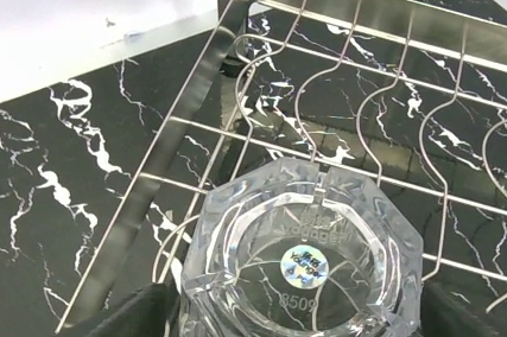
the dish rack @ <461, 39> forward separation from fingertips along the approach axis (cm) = 22.0
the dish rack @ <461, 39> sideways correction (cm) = right: 11.3
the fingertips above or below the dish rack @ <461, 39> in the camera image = below
